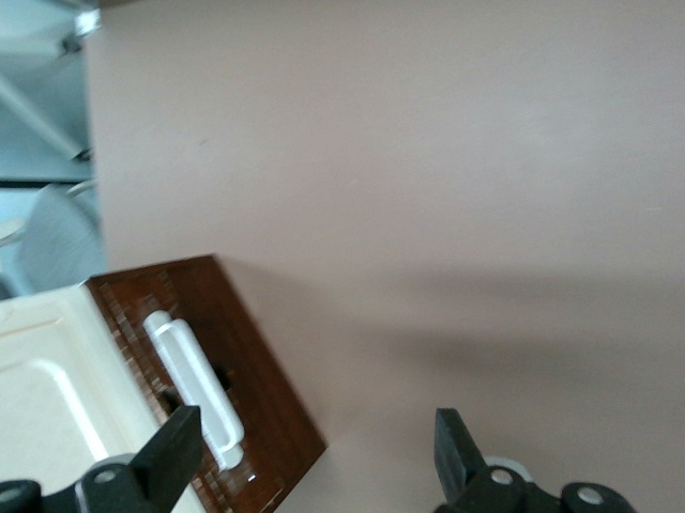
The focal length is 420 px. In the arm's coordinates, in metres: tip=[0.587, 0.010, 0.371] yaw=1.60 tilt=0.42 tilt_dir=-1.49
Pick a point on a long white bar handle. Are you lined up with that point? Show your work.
Long white bar handle: pixel (195, 387)
Where the gripper would land: (460, 251)
Offset right in the image ≈ -0.270 m
Offset up in the image ≈ -0.148 m
Image right, in the arm's axes = (cos(yaw), sin(yaw)) = (cos(1.60), sin(1.60)) = (-0.029, 1.000)
Image up, in the arm's axes = (-sin(yaw), cos(yaw)) = (-1.000, -0.029)
Move = offset right * image right + offset up * image up = -0.270 * (-0.029, 1.000) + (-0.148) * (-1.000, -0.029) = (0.156, -0.266) m
Goal = tip + move = (0.587, 0.010) + (0.156, -0.266) = (0.743, -0.256) m
Distance to move = sqrt(0.156^2 + (-0.266)^2) = 0.308 m
Lined up (within 0.02 m)? 0.308 >= 0.02, so no
